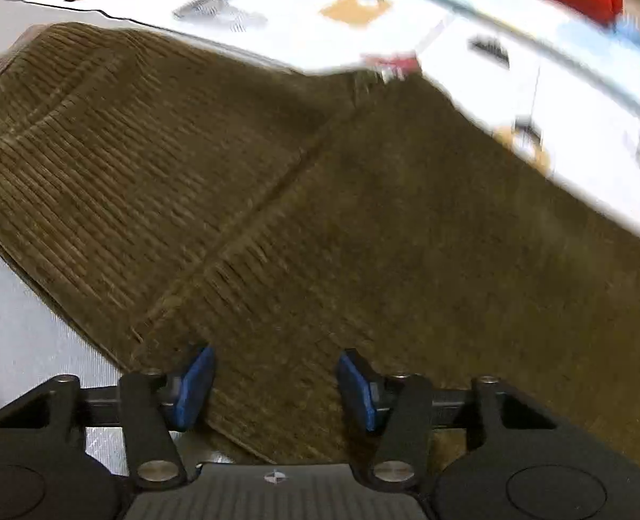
Less than 10 cm from the camera: is that where the surface at (502, 306) is? Return a boolean.
=> False
Less than 3 cm from the camera: is that where the surface at (57, 402) is? Return a boolean.
=> False
Less than 5 cm from the camera: is that where the surface at (85, 396) is? Return a boolean.
=> False
Less than 38 cm from the camera: is that where the surface at (390, 317) is? Return a boolean.
=> True
Less than 30 cm from the camera: is that where the surface at (462, 1) is? Return a boolean.
=> False
Less than 60 cm from the camera: is that where the surface at (535, 89) is? Return a boolean.
=> True
distance from camera to the surface at (382, 397) in centimetres?
=> ~9.6 cm
